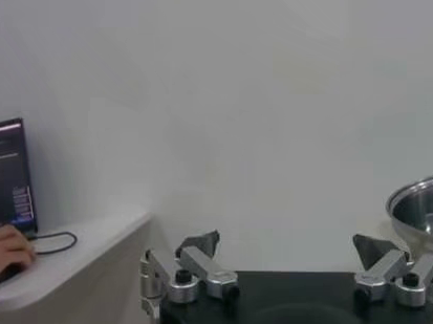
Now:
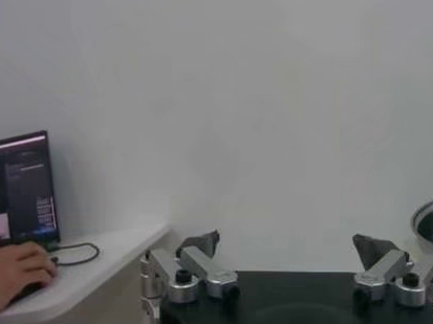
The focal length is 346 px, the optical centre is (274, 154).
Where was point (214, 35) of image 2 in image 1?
[194, 20]
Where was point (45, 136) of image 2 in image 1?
[20, 124]
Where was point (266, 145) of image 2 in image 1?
[248, 132]
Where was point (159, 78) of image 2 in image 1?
[139, 64]
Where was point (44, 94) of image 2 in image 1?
[18, 81]
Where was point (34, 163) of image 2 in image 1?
[8, 152]
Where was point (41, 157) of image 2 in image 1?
[16, 146]
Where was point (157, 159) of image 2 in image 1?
[137, 147]
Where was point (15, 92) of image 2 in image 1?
out of view
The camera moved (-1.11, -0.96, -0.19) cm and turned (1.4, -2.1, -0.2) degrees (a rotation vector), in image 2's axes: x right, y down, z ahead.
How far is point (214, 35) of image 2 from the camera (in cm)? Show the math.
Match in image 1: (194, 20)
Lens distortion: small
With the camera's turn undone = (194, 20) rotated by (-1.4, 2.1, 0.2) degrees = (208, 30)
Disparity in x = 208 − 214 = -6 px, too small to triangulate
Depth ≈ 71.4 cm
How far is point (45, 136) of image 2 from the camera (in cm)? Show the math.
Match in image 1: (20, 124)
Lens distortion: small
With the camera's turn undone = (20, 124) rotated by (-1.4, 2.1, 0.2) degrees = (40, 132)
Disparity in x = 40 − 45 = -5 px, too small to triangulate
Depth ≈ 76.2 cm
